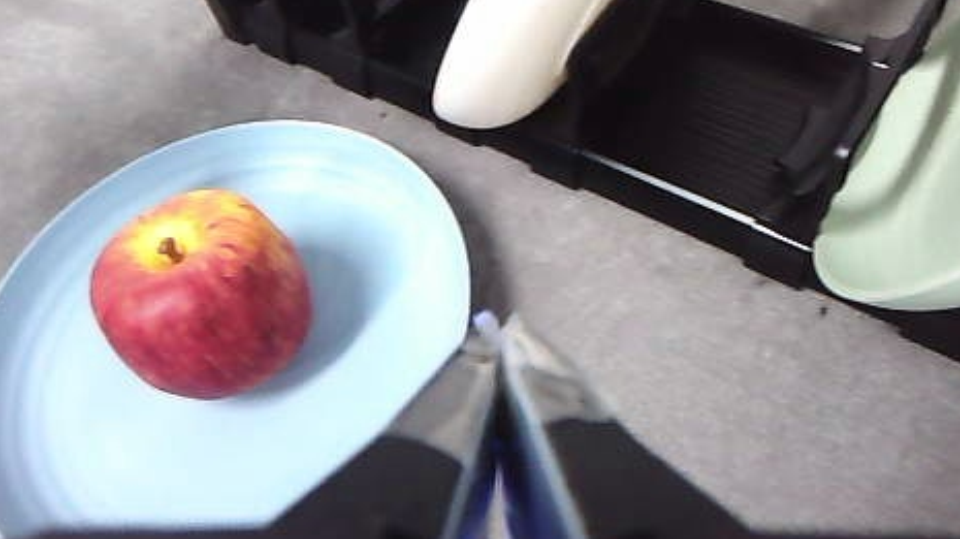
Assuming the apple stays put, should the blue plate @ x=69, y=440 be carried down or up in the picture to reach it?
up

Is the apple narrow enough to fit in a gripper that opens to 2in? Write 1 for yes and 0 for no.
0

